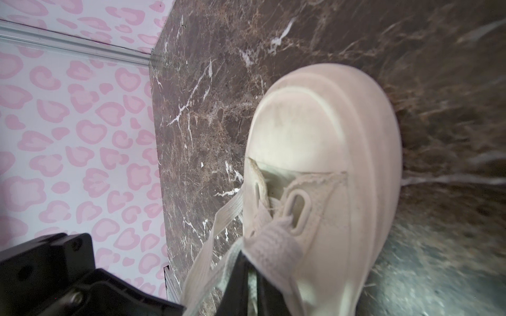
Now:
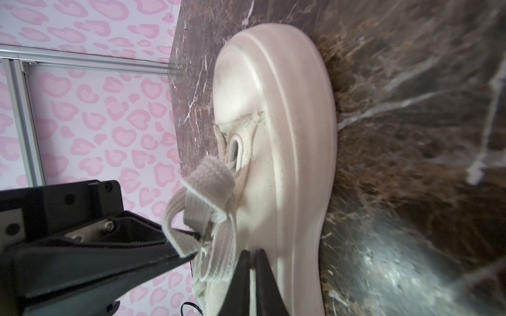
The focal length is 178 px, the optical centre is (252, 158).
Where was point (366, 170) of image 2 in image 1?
[432, 233]
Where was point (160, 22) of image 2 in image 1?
[147, 9]
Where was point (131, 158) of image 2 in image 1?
[100, 158]
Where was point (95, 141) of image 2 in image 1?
[54, 136]
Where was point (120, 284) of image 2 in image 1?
moved
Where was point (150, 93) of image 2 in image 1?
[126, 85]
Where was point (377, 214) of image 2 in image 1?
[441, 279]
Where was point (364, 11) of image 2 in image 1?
[452, 76]
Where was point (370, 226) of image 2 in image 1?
[431, 289]
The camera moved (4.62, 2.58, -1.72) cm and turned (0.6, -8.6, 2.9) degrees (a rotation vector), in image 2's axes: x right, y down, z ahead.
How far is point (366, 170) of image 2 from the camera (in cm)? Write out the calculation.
In image 1: (432, 233)
Lens distortion: small
With the camera's turn undone = (432, 233) rotated by (-0.6, 8.6, -2.9) degrees = (502, 238)
Parallax in x = 502 - 366 = 136 px
Pixels from centre = 502 - 252 = 250 px
Depth = (focal length × move right - pixels from centre × move ahead) / parallax = (178 × 4.62 - 250 × (-1.72)) / 136 = (822.36 - (-430)) / 136 = 1252.36 / 136 = 9.2 cm
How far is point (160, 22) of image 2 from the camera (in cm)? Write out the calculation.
In image 1: (147, 9)
Lens distortion: small, but non-square pixels can throw off triangulation
Depth by eye ≈ 46.5 cm
